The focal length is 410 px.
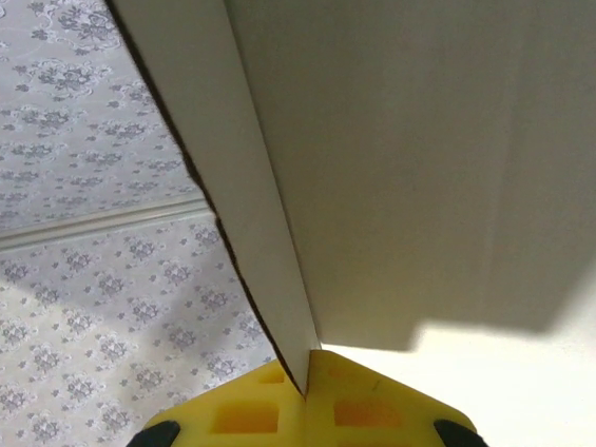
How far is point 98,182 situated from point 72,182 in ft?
0.123

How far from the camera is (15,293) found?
77.9cm

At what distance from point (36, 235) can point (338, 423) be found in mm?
884

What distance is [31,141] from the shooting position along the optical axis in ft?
1.689

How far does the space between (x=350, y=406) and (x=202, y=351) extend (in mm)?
693

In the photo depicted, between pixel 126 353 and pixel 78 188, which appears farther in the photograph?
pixel 126 353

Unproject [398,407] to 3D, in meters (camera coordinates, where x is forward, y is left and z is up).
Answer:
(0.068, -0.017, -0.030)

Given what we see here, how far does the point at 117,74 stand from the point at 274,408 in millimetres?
439

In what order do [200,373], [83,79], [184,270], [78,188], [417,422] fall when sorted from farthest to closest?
[184,270] > [200,373] > [78,188] > [83,79] > [417,422]

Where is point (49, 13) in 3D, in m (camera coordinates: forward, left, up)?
(0.338, 0.206, 0.174)

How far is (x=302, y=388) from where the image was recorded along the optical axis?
73 millimetres

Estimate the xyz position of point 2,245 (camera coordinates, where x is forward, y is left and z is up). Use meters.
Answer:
(0.797, 0.572, -0.042)

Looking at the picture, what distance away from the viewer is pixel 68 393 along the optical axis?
0.718 metres

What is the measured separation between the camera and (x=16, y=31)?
13.82 inches

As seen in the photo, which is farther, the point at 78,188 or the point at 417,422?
the point at 78,188

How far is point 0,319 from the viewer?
2.516 feet

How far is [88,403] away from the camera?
2.331 feet

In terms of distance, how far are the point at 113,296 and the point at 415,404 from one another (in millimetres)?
785

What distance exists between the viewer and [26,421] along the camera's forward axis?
0.710 meters

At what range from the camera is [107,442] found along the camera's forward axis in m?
0.689

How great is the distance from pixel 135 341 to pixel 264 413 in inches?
29.09

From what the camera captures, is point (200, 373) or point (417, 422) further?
point (200, 373)

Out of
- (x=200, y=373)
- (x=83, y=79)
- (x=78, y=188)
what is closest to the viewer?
(x=83, y=79)
